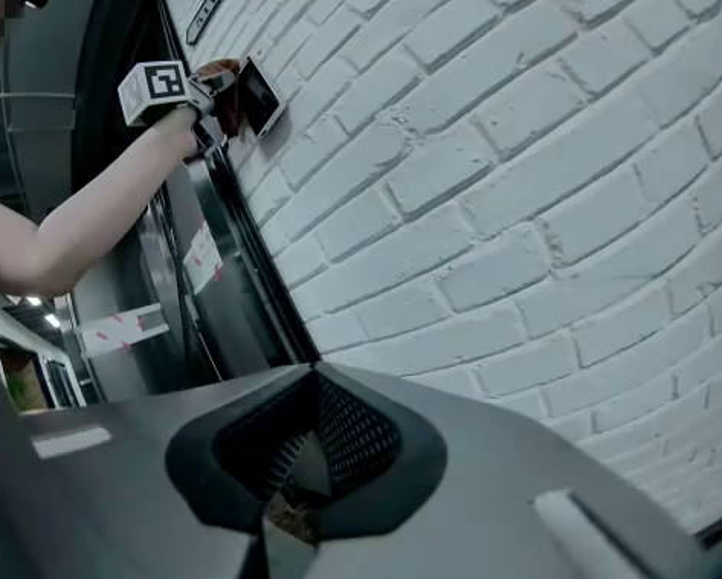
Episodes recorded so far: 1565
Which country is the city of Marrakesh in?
Morocco

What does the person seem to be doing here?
They seem to be reaching out to use or hold something against a small panel on the brick wall beside the door.

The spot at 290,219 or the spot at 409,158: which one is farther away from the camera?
spot at 290,219

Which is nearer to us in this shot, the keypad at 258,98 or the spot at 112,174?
spot at 112,174

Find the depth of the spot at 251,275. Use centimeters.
35.8

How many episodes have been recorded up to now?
So far, 1565 episodes have been recorded.

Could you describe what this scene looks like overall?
A tilted, wide-angle view shows a white-painted brick wall beside a dark-framed door or glass panel with papers taped to it. A bare arm reaches in from the left, with a cube bearing a black-and-white square marker near the wrist, towards a small white-edged device with a dark face on the wall. A grey piece of equipment with a dark, mesh-lined opening fills the bottom of the view.

